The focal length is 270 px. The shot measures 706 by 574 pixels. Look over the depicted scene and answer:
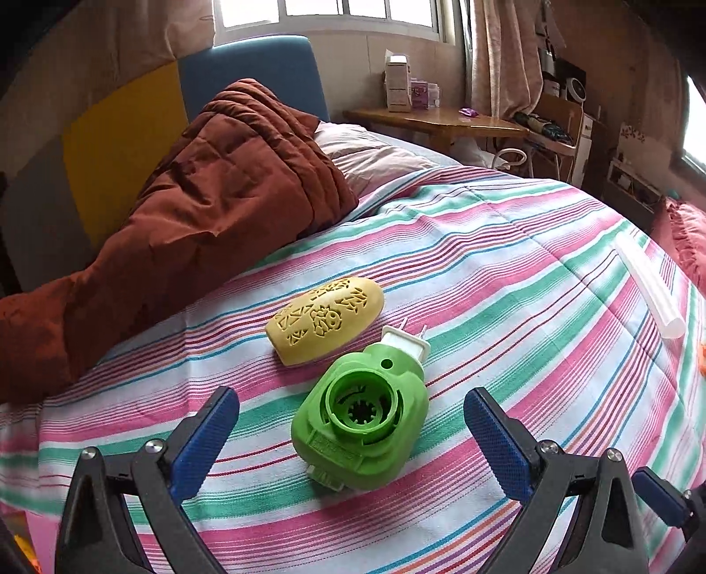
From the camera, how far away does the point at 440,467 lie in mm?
110

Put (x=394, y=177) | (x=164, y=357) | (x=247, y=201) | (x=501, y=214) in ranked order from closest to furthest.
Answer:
(x=164, y=357), (x=247, y=201), (x=501, y=214), (x=394, y=177)

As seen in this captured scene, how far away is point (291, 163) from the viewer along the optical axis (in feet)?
0.763

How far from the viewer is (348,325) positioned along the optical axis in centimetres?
14.6

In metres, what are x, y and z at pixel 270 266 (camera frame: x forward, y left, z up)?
(0.219, 0.067, 0.035)

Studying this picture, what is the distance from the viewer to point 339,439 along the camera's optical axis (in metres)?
0.093

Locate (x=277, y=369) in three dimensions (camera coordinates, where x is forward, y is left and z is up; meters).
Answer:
(0.152, 0.043, -0.035)

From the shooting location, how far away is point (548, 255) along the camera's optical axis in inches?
8.19

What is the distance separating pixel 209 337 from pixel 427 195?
0.880 feet

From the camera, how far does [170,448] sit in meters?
0.063

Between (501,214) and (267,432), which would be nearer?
(267,432)

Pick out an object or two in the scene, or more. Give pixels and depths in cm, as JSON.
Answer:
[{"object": "green plug-in", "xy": [362, 424], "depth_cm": 9.6}, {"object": "rumpled brown quilt", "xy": [198, 198], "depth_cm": 20.4}, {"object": "yellow case", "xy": [326, 319], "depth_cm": 14.5}, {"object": "bed", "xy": [507, 247], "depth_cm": 21.6}, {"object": "pale pillow", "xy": [370, 154], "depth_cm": 34.5}]

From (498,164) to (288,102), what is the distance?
2.162 feet

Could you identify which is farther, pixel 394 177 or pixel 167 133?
pixel 167 133

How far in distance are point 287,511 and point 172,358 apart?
128 mm

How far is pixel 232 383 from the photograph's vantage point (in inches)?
5.79

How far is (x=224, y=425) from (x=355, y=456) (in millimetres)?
53

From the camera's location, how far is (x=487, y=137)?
681 millimetres
